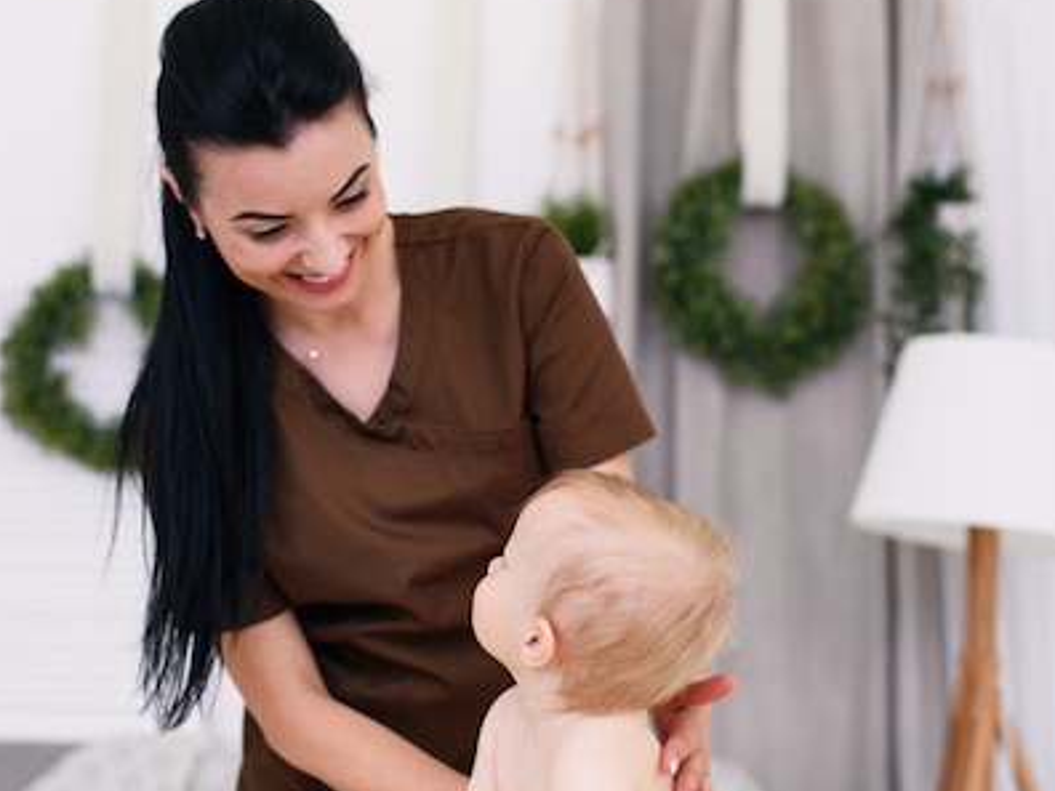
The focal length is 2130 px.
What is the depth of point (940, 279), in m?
3.830
